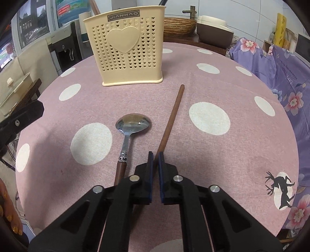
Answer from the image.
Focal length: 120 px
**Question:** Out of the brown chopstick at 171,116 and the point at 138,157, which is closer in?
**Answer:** The point at 138,157

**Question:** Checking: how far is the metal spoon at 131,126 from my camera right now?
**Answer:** Approximately 5.8 inches

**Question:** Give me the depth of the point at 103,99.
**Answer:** Approximately 8.0 inches

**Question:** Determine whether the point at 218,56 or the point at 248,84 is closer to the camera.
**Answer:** The point at 248,84

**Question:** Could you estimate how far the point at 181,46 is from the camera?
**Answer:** Approximately 16.7 inches

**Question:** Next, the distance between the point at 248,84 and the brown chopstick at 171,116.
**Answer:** Approximately 11.0 inches

